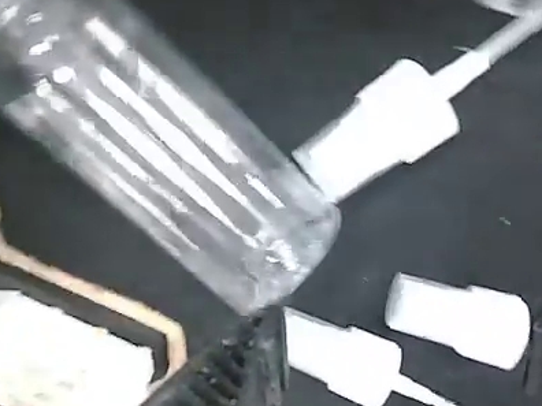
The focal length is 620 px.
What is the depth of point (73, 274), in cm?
20.5
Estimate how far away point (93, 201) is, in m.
0.20
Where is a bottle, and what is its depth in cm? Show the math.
Position in the image: (73, 64)
Endpoints: (70, 166), (178, 55)
Span in the image = √((178 - 70)² + (166 - 55)²) = 155 px
Physical span ≈ 4.6 cm
Distance = focal length · physical span / span in the image = 620 · 4.6 / 155 = 18.4 cm
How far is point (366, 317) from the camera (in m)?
0.21
